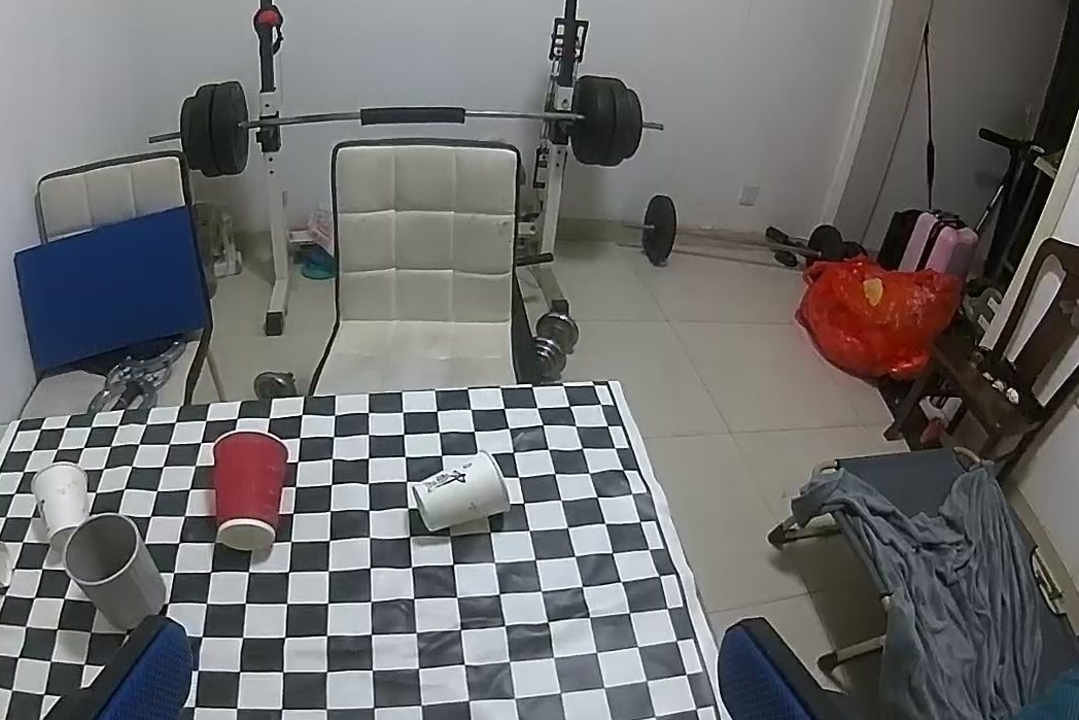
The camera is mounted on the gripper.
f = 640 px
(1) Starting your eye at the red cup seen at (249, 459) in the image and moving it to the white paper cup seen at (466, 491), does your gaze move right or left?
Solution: right
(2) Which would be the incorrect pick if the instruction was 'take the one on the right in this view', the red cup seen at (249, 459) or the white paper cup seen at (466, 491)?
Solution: the red cup
